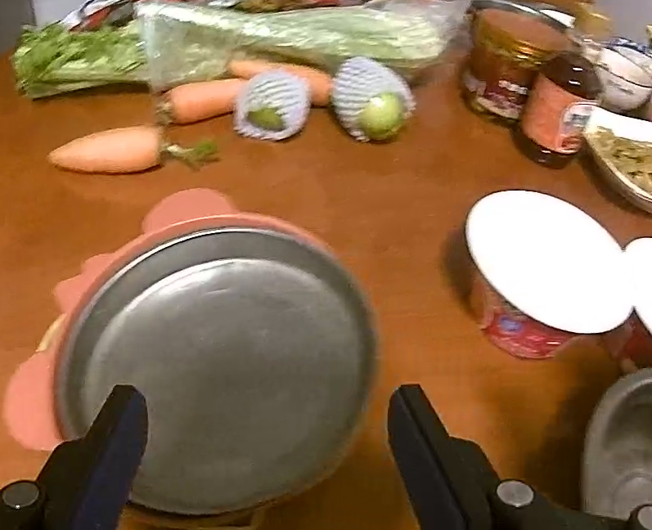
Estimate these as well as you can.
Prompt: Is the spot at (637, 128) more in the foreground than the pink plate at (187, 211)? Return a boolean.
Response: false

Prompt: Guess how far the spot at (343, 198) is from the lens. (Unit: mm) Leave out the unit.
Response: 357

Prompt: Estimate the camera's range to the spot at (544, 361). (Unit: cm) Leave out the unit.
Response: 28.4

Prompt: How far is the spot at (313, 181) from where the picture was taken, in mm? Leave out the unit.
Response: 366

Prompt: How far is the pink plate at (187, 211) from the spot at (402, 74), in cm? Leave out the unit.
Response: 28.8

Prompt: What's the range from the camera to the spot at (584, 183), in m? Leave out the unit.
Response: 0.426

